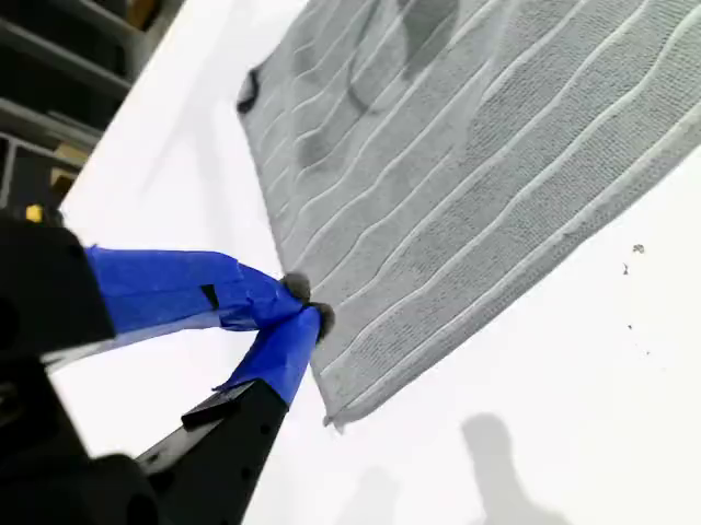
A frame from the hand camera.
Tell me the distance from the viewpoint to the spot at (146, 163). 528 millimetres
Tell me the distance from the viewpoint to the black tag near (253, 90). 397 millimetres
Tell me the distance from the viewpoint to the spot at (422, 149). 254 millimetres
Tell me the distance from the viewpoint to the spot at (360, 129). 292 millimetres
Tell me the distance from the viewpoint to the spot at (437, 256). 231 millimetres
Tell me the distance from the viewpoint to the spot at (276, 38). 390 millimetres
